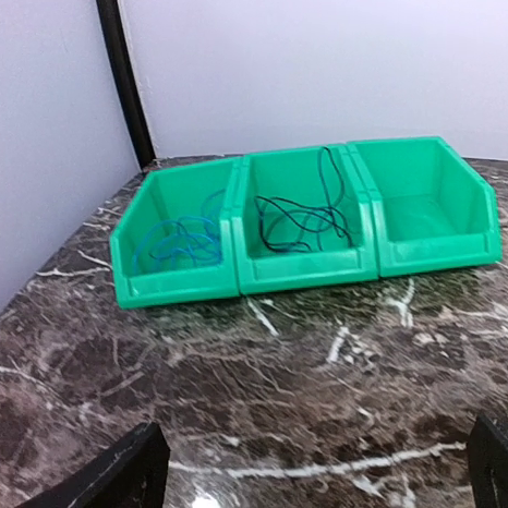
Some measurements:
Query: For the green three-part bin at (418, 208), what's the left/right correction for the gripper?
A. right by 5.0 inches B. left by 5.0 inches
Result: A
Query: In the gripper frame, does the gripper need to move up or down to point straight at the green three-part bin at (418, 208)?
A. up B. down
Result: B
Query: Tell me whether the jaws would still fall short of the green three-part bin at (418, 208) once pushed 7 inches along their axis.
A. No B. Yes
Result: B
